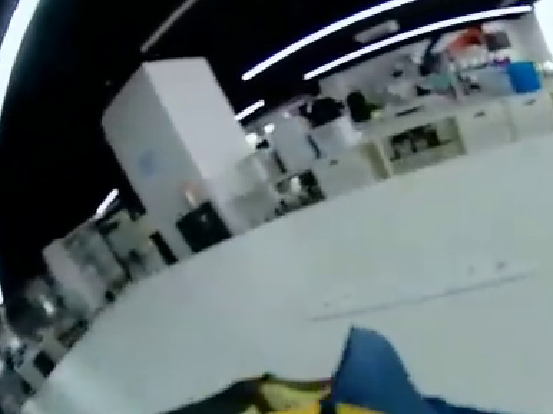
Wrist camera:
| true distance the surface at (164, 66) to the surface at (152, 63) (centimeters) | 14 |
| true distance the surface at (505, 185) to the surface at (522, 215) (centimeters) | 15 |
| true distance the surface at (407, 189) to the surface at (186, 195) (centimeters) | 237 |
